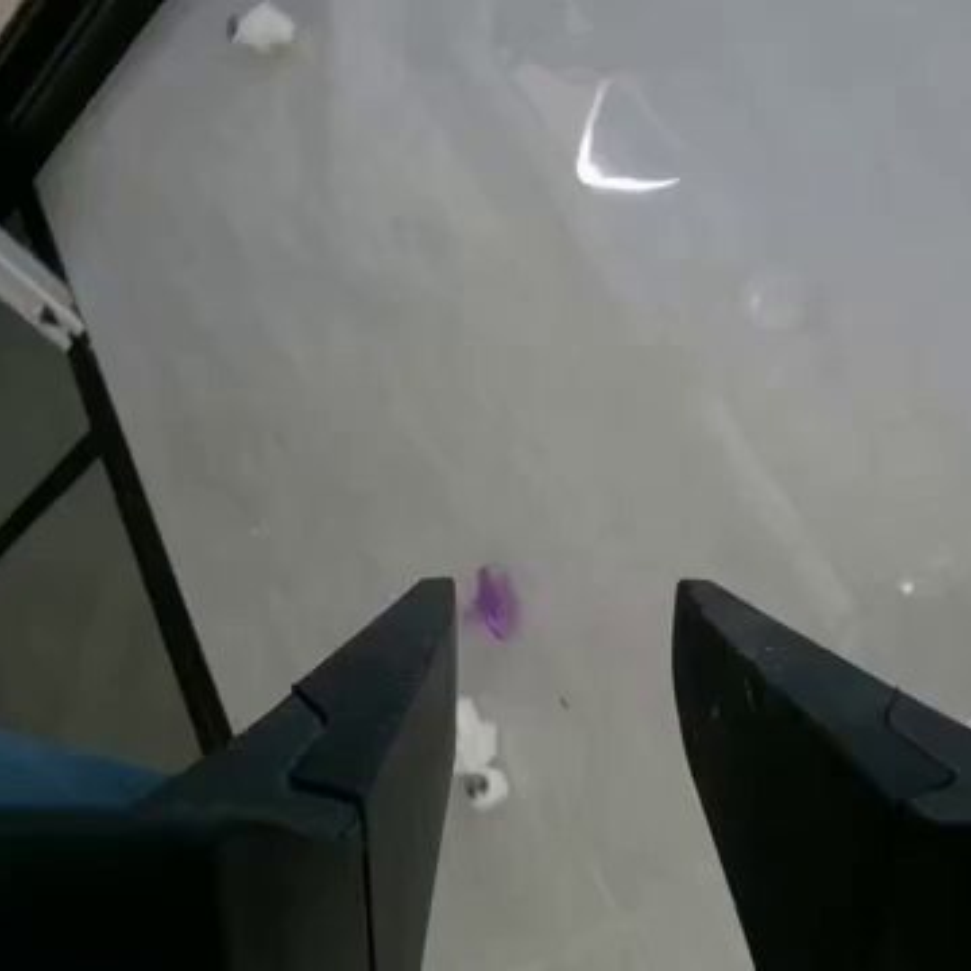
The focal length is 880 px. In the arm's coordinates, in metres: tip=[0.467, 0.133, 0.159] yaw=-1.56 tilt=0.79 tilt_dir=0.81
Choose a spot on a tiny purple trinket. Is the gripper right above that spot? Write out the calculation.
Tiny purple trinket: at (494, 600)
Spot straight below the gripper: (876, 626)
Error right in the image ≈ -0.118 m
Error up in the image ≈ 0.008 m
Image right, in the arm's axes = (cos(yaw), sin(yaw)) = (cos(-1.56), sin(-1.56)) = (0.011, -1.000)
Image up, in the arm's axes = (-sin(yaw), cos(yaw)) = (1.000, 0.011)
Move = error right · image right + error up · image up = -0.118 · (0.011, -1.000) + 0.008 · (1.000, 0.011) = (0.007, 0.118) m
Goal = tip + move = (0.467, 0.133) + (0.007, 0.118) = (0.474, 0.251) m
Distance to move = √(0.007² + 0.118²) = 0.118 m
Lined up (within 0.02 m)? 0.118 ≥ 0.02, so no
